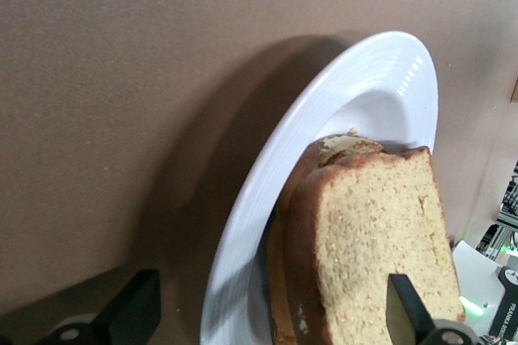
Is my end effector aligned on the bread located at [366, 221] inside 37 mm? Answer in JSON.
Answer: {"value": false}
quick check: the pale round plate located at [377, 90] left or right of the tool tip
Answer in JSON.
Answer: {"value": "right"}
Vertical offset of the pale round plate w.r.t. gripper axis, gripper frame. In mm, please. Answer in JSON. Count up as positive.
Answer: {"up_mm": 89}
